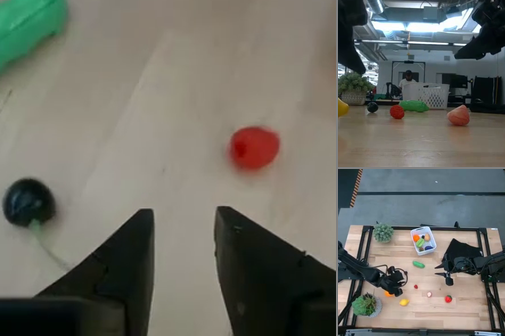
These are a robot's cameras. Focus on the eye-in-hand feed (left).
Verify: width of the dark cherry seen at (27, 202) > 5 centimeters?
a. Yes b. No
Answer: b
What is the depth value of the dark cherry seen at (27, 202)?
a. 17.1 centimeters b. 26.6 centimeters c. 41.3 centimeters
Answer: a
